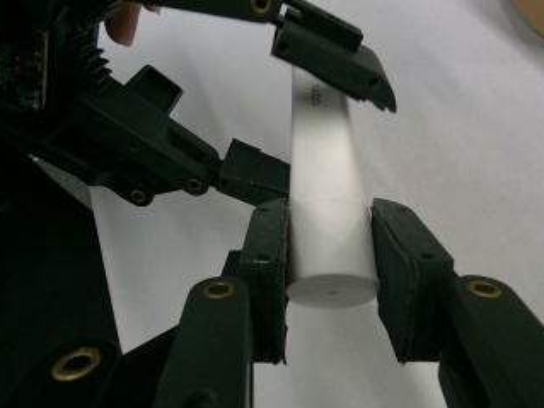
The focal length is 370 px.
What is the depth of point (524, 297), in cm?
15.2
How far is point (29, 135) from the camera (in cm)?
11.7
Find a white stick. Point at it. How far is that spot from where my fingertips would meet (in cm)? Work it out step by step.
Where the fingertips would meet: pixel (327, 226), depth ≈ 11.2 cm
White stick: pixel (324, 171), depth ≈ 8.8 cm
Ahead = object depth - fingertip depth = 8.8 - 11.2 = -2.4 cm
Right of the fingertips ≈ -0.2 cm
Down from the fingertips ≈ -1.4 cm
Straight-line distance = √(ahead² + right² + down²) = √((-2.4)² + (-0.2)² + (-1.4)²) = 2.8 cm
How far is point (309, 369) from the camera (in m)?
0.164
